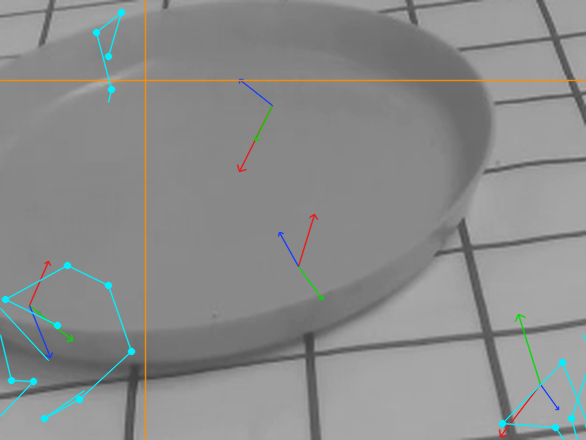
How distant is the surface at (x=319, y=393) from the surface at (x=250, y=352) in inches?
1
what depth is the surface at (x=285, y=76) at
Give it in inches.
19
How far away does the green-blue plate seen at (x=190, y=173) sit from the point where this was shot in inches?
17
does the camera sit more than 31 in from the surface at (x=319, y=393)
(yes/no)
No.
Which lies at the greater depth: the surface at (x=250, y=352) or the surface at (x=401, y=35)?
surface at (x=401, y=35)
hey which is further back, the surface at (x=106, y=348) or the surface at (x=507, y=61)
surface at (x=507, y=61)
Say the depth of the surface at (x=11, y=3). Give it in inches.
22
